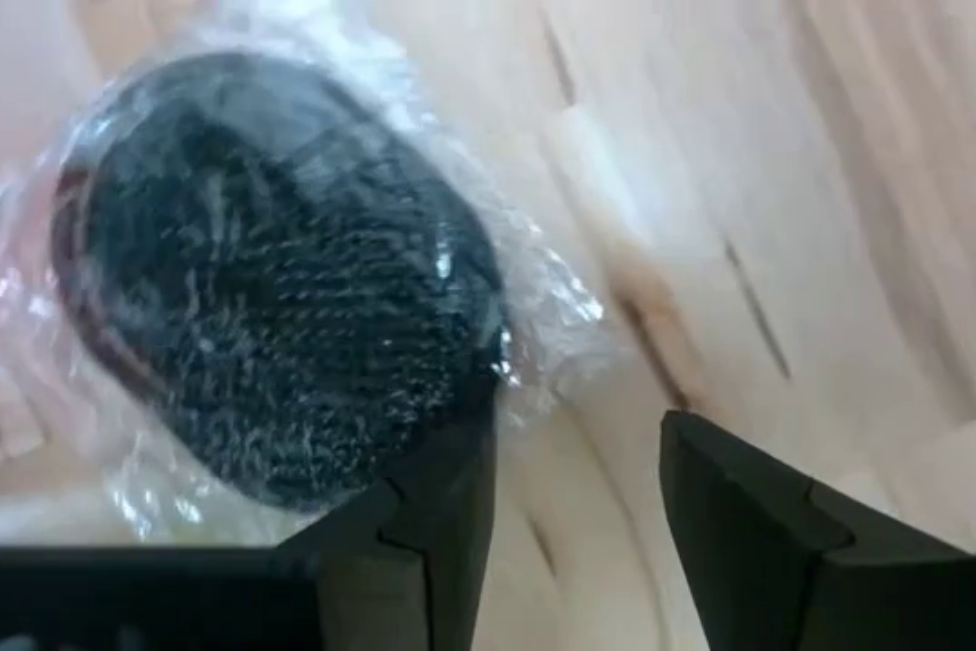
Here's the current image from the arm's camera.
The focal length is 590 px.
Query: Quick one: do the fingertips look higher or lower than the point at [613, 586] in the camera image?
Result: higher
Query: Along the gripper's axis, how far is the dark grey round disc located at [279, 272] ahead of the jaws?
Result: 0.5 inches
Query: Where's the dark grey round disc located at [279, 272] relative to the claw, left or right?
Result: left
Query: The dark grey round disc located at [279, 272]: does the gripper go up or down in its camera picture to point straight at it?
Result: up
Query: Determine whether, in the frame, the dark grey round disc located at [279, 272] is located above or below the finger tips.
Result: above
